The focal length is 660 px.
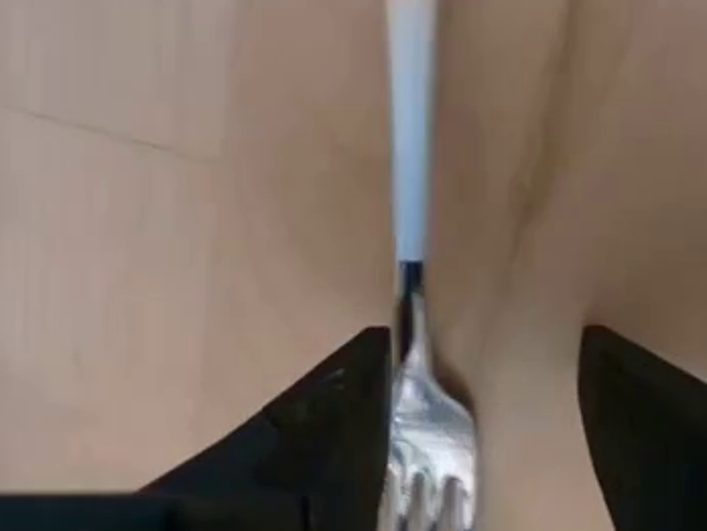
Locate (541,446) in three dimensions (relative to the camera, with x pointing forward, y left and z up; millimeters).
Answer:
(115, -33, -32)

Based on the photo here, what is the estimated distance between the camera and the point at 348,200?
0.357ft

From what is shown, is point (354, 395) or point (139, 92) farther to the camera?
point (139, 92)

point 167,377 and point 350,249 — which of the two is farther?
point 167,377

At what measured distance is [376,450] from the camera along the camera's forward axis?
90 millimetres

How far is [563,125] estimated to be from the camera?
0.094m

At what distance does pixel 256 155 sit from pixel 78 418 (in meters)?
0.071

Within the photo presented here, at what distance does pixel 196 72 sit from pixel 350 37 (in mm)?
27

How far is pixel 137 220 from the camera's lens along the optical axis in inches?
4.82

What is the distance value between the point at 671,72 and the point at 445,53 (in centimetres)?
3.2

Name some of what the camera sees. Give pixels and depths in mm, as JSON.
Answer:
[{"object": "orange-handled fork", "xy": [423, 395], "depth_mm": 117}]

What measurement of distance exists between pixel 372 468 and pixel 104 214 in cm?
7.0

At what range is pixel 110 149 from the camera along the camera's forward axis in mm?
119

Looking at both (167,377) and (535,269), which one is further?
(167,377)

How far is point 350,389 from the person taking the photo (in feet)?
0.271

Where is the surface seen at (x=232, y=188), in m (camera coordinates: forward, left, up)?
(0.114, 0.020, 0.013)

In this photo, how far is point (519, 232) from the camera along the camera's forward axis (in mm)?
102

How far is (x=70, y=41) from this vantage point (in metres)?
0.114
